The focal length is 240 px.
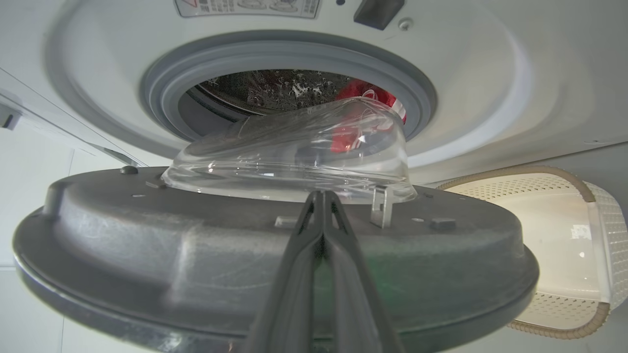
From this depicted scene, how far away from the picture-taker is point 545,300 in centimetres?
37.7
